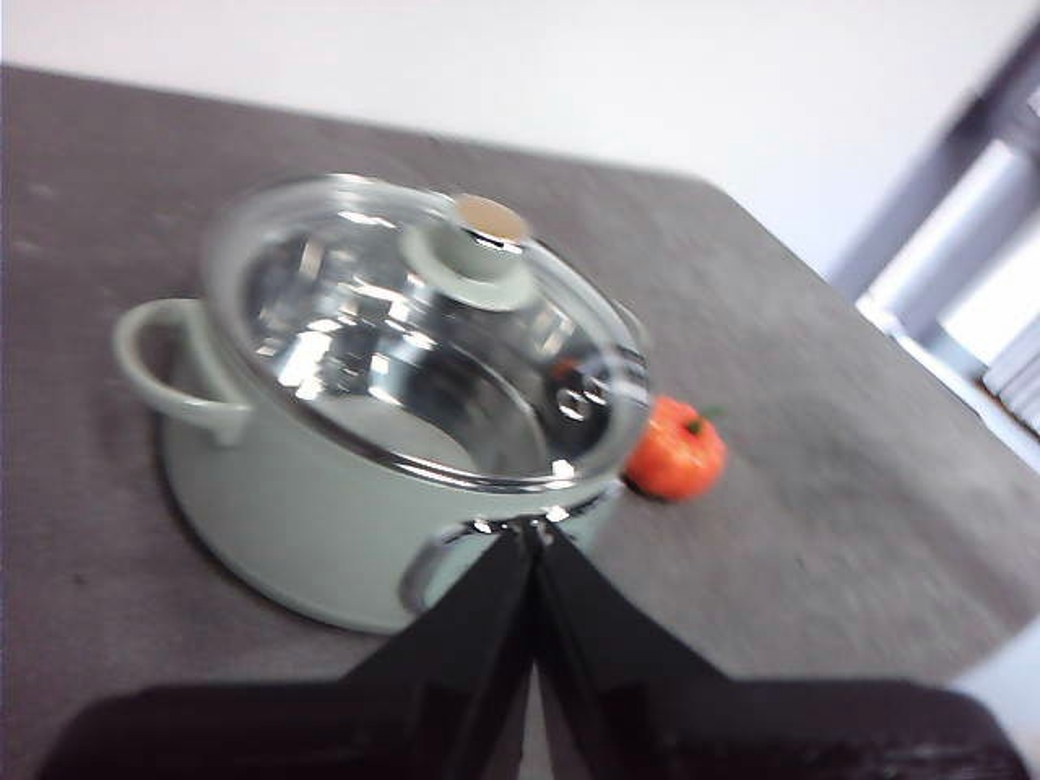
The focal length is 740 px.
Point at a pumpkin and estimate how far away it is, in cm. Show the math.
Pixel: (675, 460)
Opposite edges: (660, 500), (699, 412)
Apparent size = √((699 − 660)² + (500 − 412)²) = 96 px
Physical size ≈ 7.4 cm
Depth = focal length × physical size ÷ apparent size = 740 × 7.4 ÷ 96 = 57.0 cm
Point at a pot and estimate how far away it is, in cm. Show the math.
Pixel: (327, 538)
Opposite edges: (209, 227), (510, 519)
Apparent size = √((510 − 209)² + (519 − 227)²) = 419 px
Physical size ≈ 19.5 cm
Depth = focal length × physical size ÷ apparent size = 740 × 19.5 ÷ 419 = 34.4 cm
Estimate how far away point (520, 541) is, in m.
0.118
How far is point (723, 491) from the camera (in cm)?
60.8
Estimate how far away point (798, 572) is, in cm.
57.2
